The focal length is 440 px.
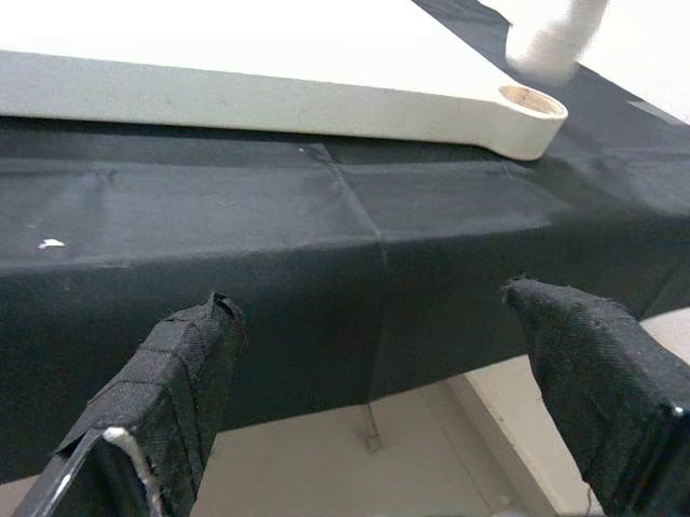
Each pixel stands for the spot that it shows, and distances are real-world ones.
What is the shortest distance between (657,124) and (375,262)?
452mm

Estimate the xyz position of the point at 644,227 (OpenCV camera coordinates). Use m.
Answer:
(0.193, -0.020, 0.284)

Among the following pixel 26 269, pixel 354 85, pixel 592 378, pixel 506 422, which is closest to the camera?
pixel 592 378

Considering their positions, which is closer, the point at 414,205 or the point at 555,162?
the point at 414,205

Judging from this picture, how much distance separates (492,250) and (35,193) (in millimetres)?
218

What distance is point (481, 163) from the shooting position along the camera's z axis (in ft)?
1.000

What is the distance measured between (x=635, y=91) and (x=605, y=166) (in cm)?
30.6

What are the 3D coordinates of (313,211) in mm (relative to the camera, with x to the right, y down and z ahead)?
(-17, -23, 218)

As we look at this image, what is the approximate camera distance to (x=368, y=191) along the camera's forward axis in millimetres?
243

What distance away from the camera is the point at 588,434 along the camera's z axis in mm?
75

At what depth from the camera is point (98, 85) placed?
23.0 cm

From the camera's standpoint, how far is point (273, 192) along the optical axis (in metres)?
0.226

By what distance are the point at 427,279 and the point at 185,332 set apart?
16.1 centimetres

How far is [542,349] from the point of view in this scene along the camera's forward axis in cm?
9.1

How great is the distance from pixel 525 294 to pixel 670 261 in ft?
0.944

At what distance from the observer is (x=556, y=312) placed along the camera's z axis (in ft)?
0.283

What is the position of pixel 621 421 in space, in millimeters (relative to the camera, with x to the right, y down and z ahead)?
(42, 25, 67)

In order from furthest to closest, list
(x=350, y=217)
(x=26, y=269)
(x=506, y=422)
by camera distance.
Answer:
(x=506, y=422) → (x=350, y=217) → (x=26, y=269)

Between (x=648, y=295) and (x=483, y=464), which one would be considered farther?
(x=483, y=464)

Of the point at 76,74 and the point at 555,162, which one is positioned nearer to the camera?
the point at 76,74

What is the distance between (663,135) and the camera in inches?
17.93

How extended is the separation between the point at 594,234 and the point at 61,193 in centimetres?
28.8

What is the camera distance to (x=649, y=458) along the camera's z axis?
0.062m
